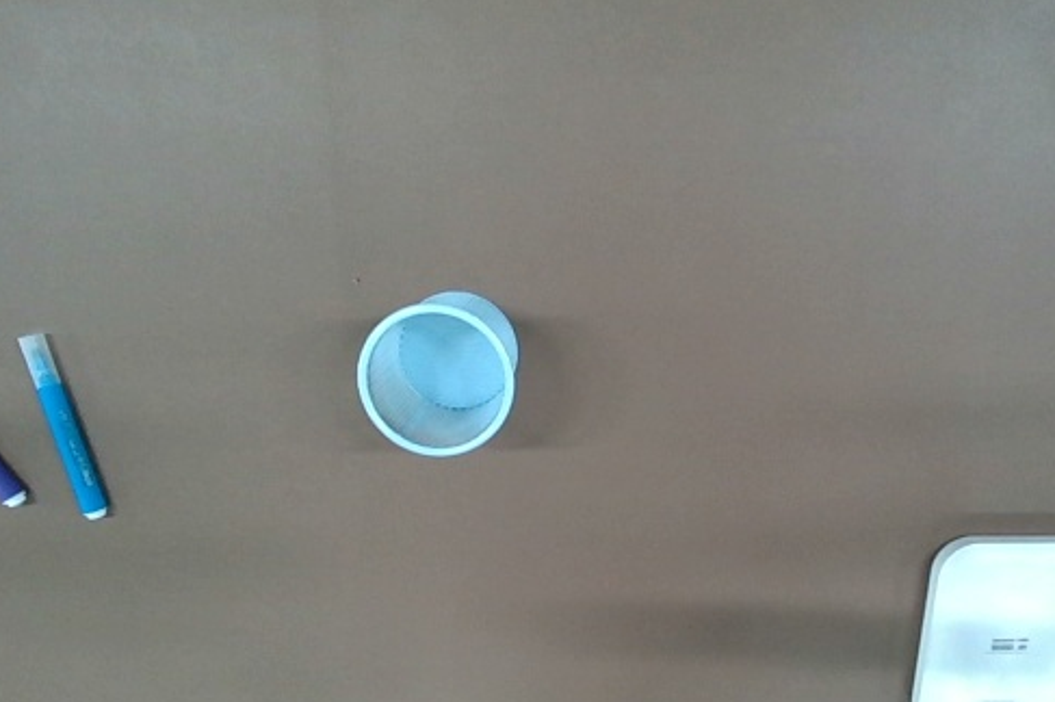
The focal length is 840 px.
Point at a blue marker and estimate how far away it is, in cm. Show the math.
Position in the image: (53, 395)
Opposite edges: (30, 336), (99, 518)
Apparent size = √((99 - 30)² + (518 - 336)²) = 195 px
Real size ≈ 13.2 cm
Distance = focal length · real size / apparent size = 840 · 13.2 / 195 = 56.9 cm
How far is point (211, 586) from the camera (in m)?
0.63
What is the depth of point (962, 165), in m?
0.55
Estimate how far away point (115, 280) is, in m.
0.55
